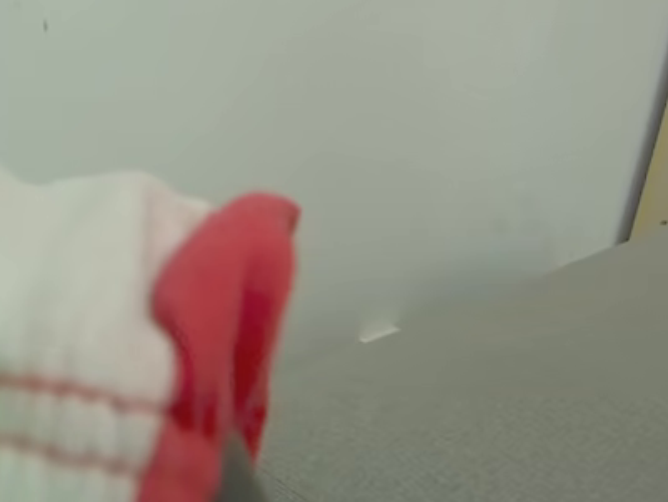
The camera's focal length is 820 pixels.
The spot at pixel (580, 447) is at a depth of 65cm.
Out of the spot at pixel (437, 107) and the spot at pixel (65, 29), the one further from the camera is the spot at pixel (437, 107).
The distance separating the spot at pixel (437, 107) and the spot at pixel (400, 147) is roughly 9cm.
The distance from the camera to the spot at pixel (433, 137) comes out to 118cm.
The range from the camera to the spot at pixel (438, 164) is 122cm.
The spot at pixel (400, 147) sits 113cm from the camera.
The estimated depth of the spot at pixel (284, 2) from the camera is 86cm.
